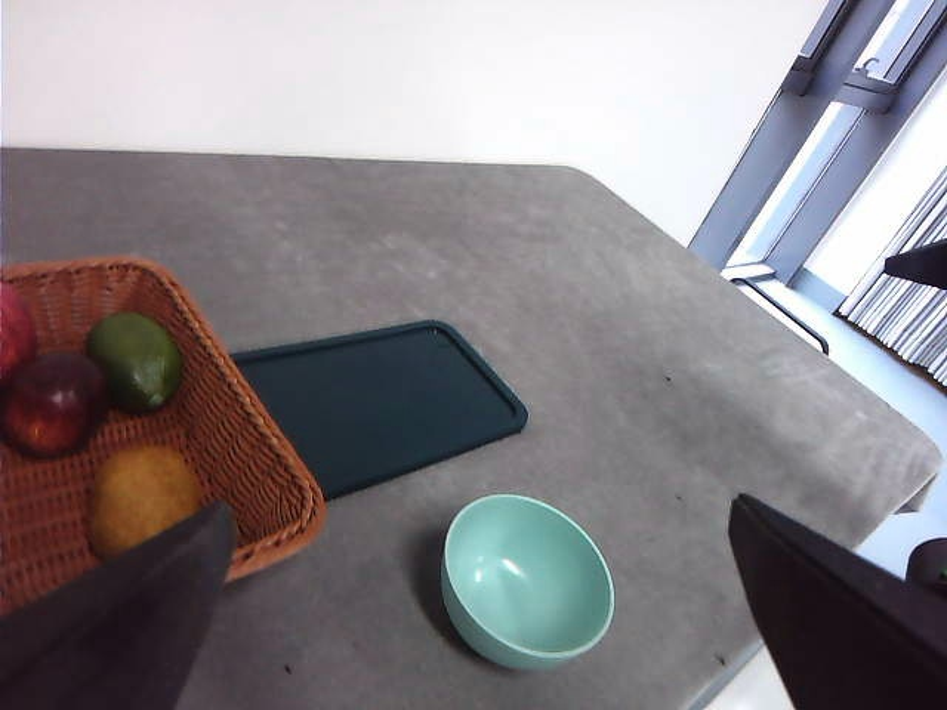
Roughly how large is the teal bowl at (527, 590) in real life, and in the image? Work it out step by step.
Actual span: about 12.0 cm
Opposite edges: (527, 497), (527, 667)
Apparent span = 667 - 497 = 170 px
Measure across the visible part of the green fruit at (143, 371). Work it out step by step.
Actual span: about 7.5 cm
Opposite edges: (113, 315), (160, 404)
Apparent span = sqrt((160 - 113)^2 + (404 - 315)^2) = 101 px
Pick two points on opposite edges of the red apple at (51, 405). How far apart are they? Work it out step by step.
Actual span: about 6.7 cm
Opposite edges: (22, 450), (84, 357)
Apparent span = sqrt((84 - 22)^2 + (450 - 357)^2) = 112 px
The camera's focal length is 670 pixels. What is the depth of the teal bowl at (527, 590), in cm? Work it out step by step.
Depth = focal length * actual span / apparent span = 670 * 12.0 / 170 = 47.3 cm
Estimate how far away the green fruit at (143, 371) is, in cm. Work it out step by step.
Depth = focal length * actual span / apparent span = 670 * 7.5 / 101 = 49.8 cm
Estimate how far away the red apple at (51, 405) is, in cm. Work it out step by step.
Depth = focal length * actual span / apparent span = 670 * 6.7 / 112 = 40.1 cm
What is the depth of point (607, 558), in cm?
55.6
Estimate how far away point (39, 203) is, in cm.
64.8
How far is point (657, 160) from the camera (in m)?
1.503
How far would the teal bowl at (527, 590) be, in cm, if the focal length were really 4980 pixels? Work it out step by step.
Depth = focal length * actual span / apparent span = 4980 * 12.0 / 170 = 351.5 cm
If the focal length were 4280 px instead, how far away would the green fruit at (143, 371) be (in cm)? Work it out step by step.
Depth = focal length * actual span / apparent span = 4280 * 7.5 / 101 = 317.8 cm
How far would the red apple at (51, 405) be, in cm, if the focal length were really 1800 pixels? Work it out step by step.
Depth = focal length * actual span / apparent span = 1800 * 6.7 / 112 = 107.7 cm
